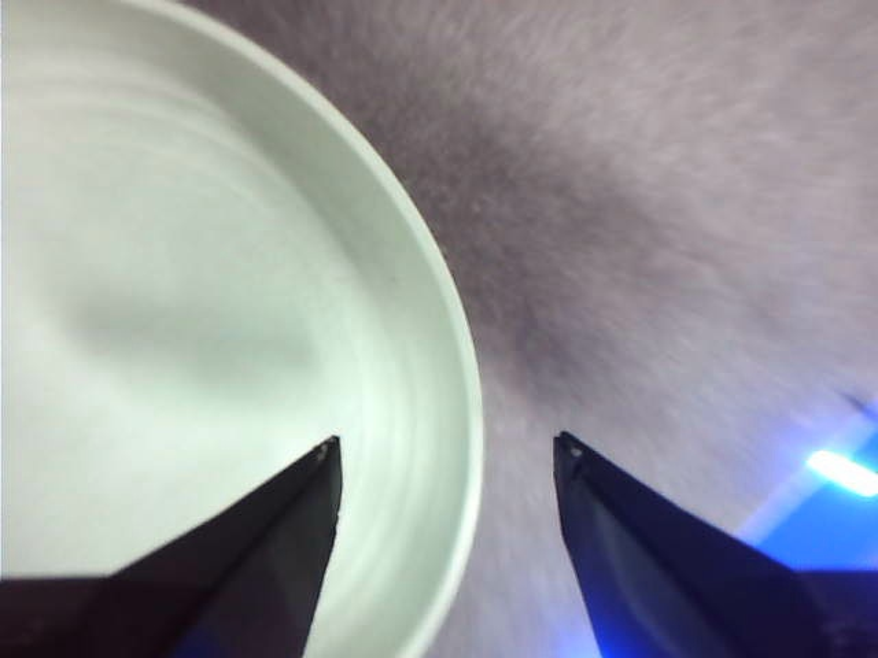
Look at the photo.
Sideways, where's the plate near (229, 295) compared to the fingertips?
(a) left by 6 centimetres (b) right by 6 centimetres
a
How much does the wrist need to advance for the fingertips to be even with the plate? Roughly is fine.
5 centimetres
